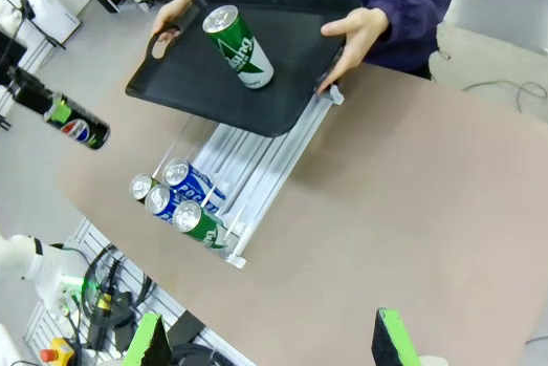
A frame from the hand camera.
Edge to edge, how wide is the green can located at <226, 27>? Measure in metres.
about 0.051 m
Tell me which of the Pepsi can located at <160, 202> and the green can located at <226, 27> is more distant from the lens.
the Pepsi can
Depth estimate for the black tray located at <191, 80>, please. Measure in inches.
about 25.5 in
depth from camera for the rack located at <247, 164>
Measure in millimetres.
about 735 mm
